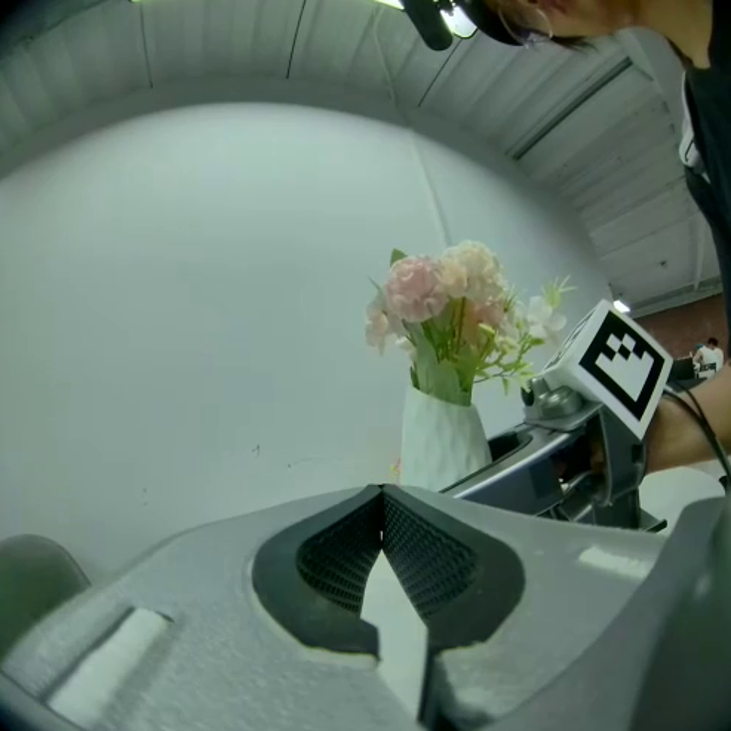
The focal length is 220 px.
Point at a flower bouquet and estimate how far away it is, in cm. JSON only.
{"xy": [451, 309], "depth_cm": 13.8}
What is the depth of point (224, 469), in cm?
34.2
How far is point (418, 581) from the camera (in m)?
0.075
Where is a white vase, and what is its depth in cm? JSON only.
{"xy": [444, 436], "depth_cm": 14.2}
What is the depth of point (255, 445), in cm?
37.2
